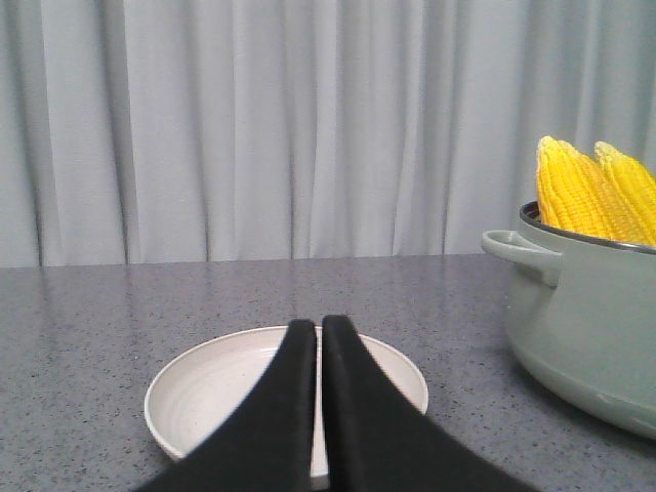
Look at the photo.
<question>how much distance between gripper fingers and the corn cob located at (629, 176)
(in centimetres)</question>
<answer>44.2 cm.</answer>
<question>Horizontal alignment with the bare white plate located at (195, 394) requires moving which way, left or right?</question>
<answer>Left.</answer>
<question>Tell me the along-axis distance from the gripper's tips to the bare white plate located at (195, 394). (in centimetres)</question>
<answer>20.7 cm.</answer>
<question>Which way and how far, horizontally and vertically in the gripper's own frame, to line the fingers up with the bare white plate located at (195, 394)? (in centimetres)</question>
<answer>Left: 8.6 cm, then down: 18.4 cm.</answer>
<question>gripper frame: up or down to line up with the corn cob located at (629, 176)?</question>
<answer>Down.</answer>
